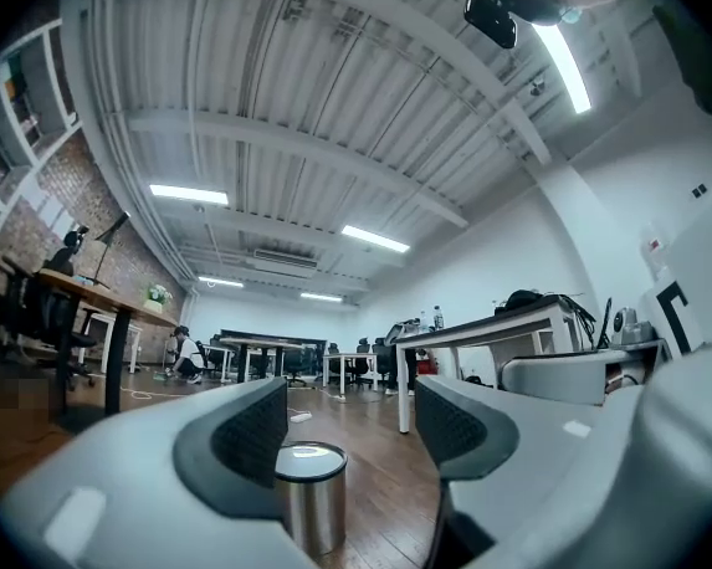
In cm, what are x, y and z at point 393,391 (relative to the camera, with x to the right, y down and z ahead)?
(69.7, 200.4, 316.3)

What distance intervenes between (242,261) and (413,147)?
4.236 metres

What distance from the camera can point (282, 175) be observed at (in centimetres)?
241.2

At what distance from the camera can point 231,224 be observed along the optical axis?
2823 mm

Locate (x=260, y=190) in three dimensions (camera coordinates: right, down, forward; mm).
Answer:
(-1507, -1491, 2598)

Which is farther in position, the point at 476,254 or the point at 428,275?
the point at 428,275

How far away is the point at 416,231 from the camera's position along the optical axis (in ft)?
12.006

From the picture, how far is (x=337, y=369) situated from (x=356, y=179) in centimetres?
454.5

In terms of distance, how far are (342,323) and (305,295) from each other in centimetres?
160.5

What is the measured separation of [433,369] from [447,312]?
3.510 feet

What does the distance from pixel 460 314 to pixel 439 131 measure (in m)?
2.747

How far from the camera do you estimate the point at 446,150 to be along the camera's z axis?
2.039 m

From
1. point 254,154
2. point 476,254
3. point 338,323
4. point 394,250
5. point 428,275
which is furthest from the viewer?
point 338,323

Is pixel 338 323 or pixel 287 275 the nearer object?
pixel 287 275

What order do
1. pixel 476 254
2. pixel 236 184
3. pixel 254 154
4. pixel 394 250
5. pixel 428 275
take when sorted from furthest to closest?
1. pixel 394 250
2. pixel 428 275
3. pixel 476 254
4. pixel 236 184
5. pixel 254 154

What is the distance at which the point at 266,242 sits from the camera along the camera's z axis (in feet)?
12.560

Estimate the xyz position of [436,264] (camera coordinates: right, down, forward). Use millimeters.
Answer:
(1600, -411, 3537)

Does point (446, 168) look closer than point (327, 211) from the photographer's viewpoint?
Yes

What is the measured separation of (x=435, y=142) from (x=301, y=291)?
4983mm

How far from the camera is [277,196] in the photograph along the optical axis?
2757mm

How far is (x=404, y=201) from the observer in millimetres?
2916

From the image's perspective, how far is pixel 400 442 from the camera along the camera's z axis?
101.7cm

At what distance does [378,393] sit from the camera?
311.5 cm
